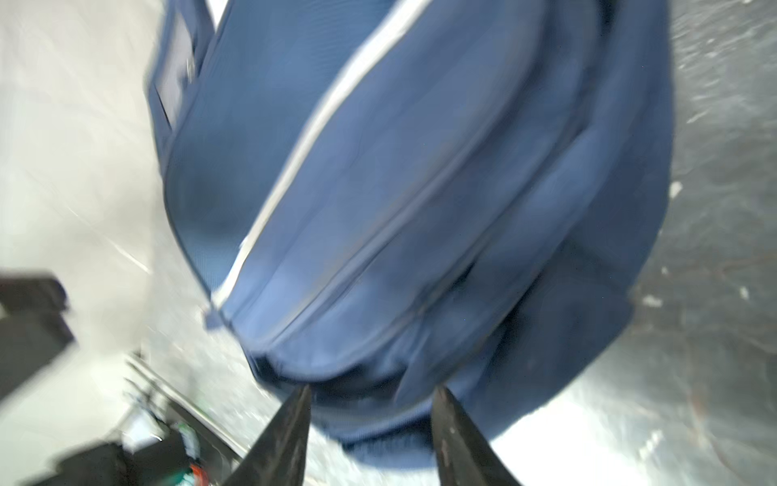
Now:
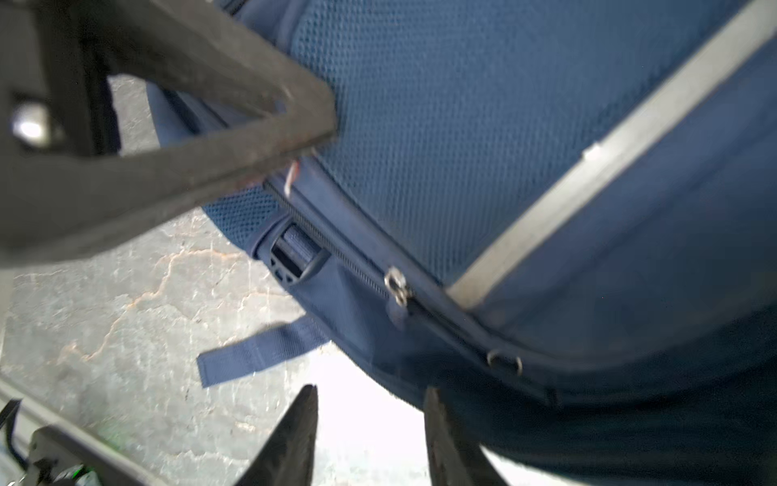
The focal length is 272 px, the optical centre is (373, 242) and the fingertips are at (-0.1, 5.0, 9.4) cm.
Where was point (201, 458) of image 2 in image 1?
[243, 415]
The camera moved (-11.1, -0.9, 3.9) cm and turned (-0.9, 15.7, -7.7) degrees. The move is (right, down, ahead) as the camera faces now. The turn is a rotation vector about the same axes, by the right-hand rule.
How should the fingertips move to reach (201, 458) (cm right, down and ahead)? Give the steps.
In image 1: (243, 415)
Lens distortion: small
Corrected for the turn = (243, 415) rotated by (0.9, -15.7, 7.7) degrees = (108, 417)
Parallax in x = 108 - 201 = -93 px
Pixels from centre = 108 - 373 = -265 px
Depth = (focal length · move right - pixels from centre · move ahead) / parallax = (272 · (-11.1) - (-265) · 3.9) / (-93) = (-3019.2 - (-1033.5)) / (-93) = -1985.7 / (-93) = 21.4 cm
Right of the camera ≈ -13.5 cm
Down from the camera ≈ 15.9 cm
Offset = (right, down, depth) - fingertips = (-13.5, 15.9, 21.4) - (-0.1, 5.0, 9.4) = (-13.4, 10.9, 12.0) cm
Between the fingers? no
